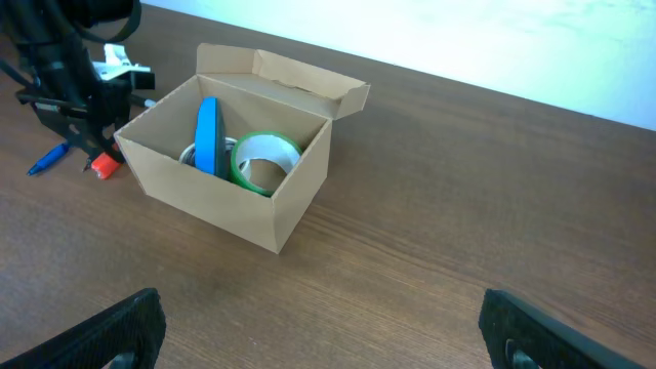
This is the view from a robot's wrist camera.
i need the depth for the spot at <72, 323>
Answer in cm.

The camera is 32 cm from the spot at <72, 323>.

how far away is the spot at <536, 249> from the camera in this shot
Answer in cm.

Its depth is about 40 cm.

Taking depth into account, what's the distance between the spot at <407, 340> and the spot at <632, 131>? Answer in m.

Straight line: 0.57 m.

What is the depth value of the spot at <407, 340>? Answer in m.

0.33 m, roughly.

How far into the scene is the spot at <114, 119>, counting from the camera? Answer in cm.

It's roughly 40 cm from the lens.

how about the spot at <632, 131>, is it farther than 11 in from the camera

yes

